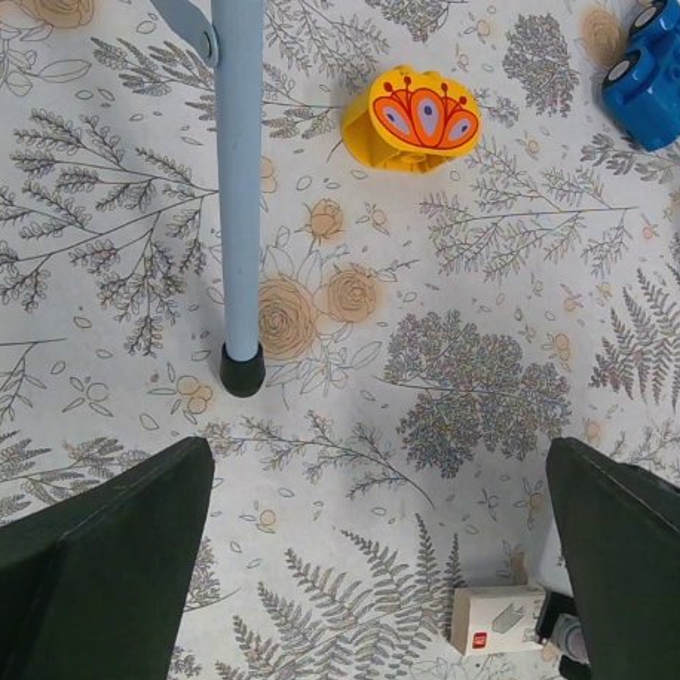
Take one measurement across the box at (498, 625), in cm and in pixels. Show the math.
Real size ~ 3.4 cm
Endpoints: (498, 587), (498, 652)
Apparent size = 652 - 587 = 65 px
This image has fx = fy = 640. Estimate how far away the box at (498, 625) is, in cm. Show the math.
Depth = focal length * real size / apparent size = 640 * 3.4 / 65 = 33.5 cm
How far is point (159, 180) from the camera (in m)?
0.28
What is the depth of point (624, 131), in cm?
41.8
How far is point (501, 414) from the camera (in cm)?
36.5
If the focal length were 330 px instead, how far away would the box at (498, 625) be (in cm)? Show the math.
Depth = focal length * real size / apparent size = 330 * 3.4 / 65 = 17.3 cm
